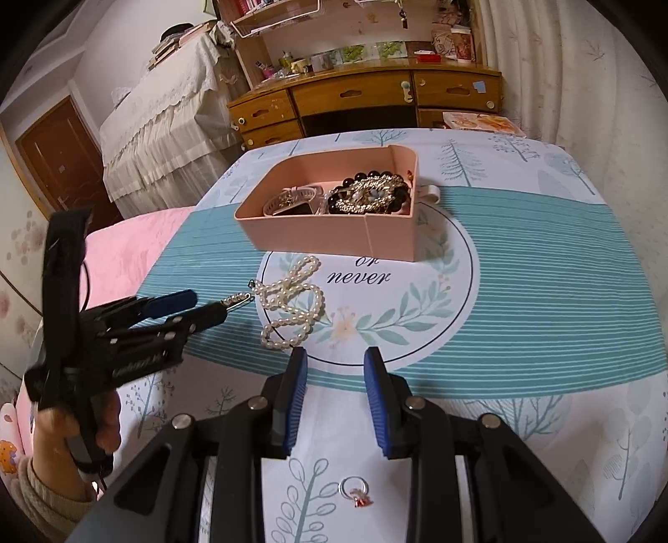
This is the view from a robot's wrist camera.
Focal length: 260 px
Question: Is the pearl hair clip at (238, 300) farther from the camera than the red stone at (355, 491)?
Answer: yes

Question: is pixel (149, 137) more distant from the lens than the pink tray at (330, 238)
Answer: yes

Question: How far is pixel (256, 232) from me, looking through this camera? Measure in mm.
Answer: approx. 241 mm

Question: Report the depth value at pixel (409, 397). Measure in mm.
Answer: approx. 81 mm

Question: Distance of pixel (242, 146) from the lens? Measure in mm.
Answer: approx. 1097 mm

